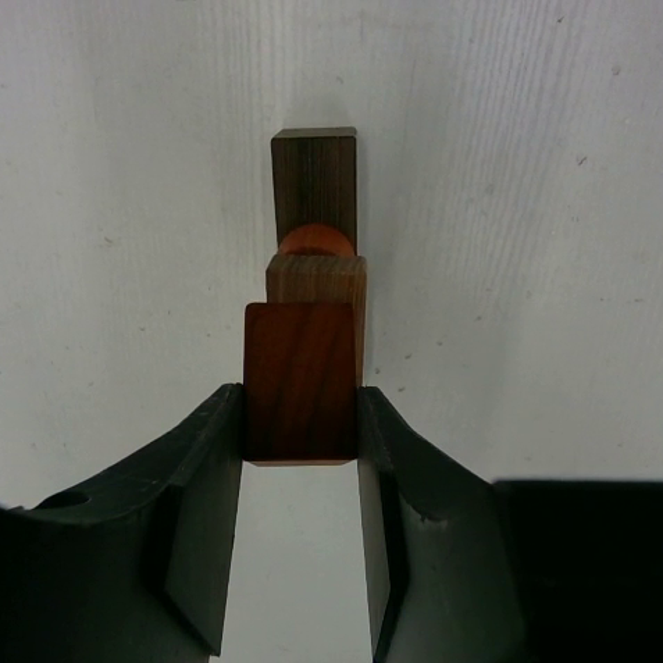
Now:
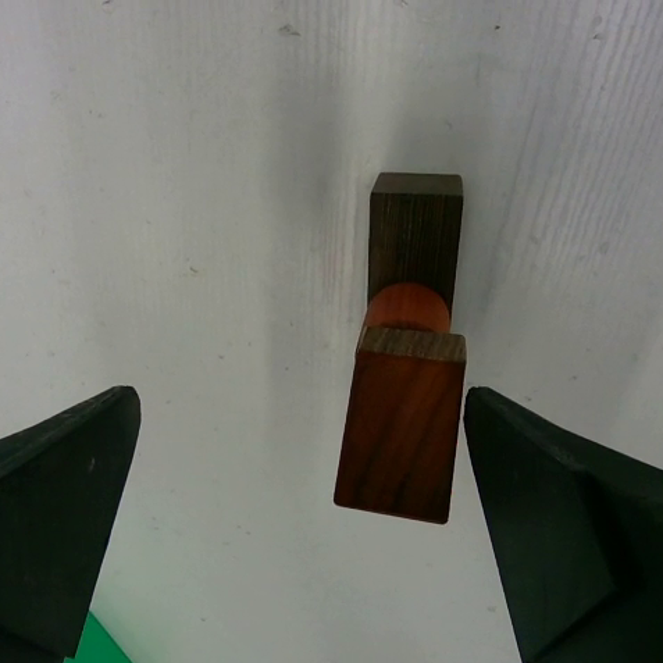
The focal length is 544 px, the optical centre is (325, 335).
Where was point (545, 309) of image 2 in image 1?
[445, 252]
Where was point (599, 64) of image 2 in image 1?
[466, 19]
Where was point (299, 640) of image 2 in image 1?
[246, 626]
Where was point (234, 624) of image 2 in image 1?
hidden
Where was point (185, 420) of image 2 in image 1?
[110, 400]
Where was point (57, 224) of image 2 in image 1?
out of view
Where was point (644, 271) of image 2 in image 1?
[527, 209]
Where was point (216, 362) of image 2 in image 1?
[137, 334]
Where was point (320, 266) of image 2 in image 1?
[232, 226]
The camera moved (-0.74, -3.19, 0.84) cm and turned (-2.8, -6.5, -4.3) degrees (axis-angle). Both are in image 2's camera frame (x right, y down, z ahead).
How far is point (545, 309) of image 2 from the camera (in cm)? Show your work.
Match in image 1: (445, 252)
Lens distortion: small
Without the rotation = (445, 252) rotated by (2.8, 6.5, 4.3) degrees = (520, 233)
Parallax in y = 233 - 309 = -76 px
Pixels from centre = 233 - 335 = -102 px
Depth = (focal length * move down - pixels from centre * move ahead) / parallax = (544 * (-3.19) - (-102) * 0.84) / (-76) = (-1735.36 - (-85.68)) / (-76) = -1649.68 / (-76) = 21.7 cm
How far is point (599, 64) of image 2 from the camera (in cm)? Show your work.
Match in image 1: (466, 19)
Lens distortion: small
Without the rotation = (466, 19) rotated by (2.8, 6.5, 4.3) degrees = (566, -17)
Parallax in y = -17 - 64 = -81 px
Pixels from centre = -17 - 335 = -352 px
Depth = (focal length * move down - pixels from centre * move ahead) / parallax = (544 * (-3.19) - (-352) * 0.84) / (-81) = (-1735.36 - (-295.68)) / (-81) = -1439.68 / (-81) = 17.8 cm
